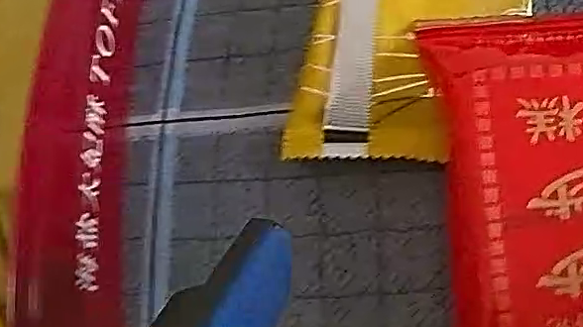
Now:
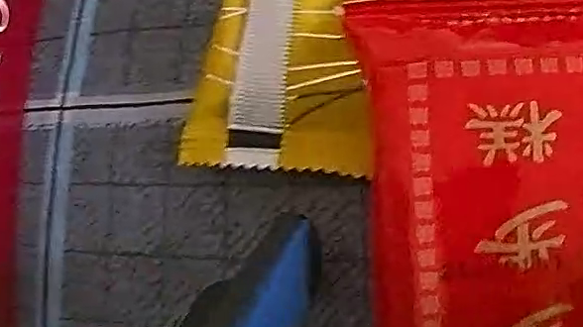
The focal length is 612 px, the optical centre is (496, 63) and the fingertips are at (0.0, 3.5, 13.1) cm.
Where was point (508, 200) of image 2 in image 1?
[550, 169]
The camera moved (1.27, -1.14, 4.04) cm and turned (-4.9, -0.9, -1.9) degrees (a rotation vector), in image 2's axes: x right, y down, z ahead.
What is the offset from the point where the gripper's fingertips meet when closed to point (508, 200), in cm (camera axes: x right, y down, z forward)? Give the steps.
Match in image 1: (550, 169)
Lens distortion: small
Corrected for the turn = (550, 169) rotated by (4.9, 0.9, 1.9) degrees = (556, 118)
Shift in y = 118 − 200 = -82 px
Pixels from centre = 118 − 63 = 55 px
Depth = (focal length × move down − pixels from centre × move ahead) ÷ shift = (612 × (-1.14) − 55 × 4.04) ÷ (-82) = (-697.68 − 222.2) ÷ (-82) = -919.88 ÷ (-82) = 11.2 cm
Right of the camera = (x − centre x) × depth ÷ focal length = (508 − 496) × 11.2 ÷ 612 = 0.2 cm
Down from the camera = (y − centre y) × depth ÷ focal length = (200 − 63) × 11.2 ÷ 612 = 2.5 cm
Offset = (right, down, depth) − fingertips = (0.2, 2.5, 11.2) − (0.0, 3.5, 13.1) = (0.2, -1.0, -1.9) cm
Between the fingers? maybe
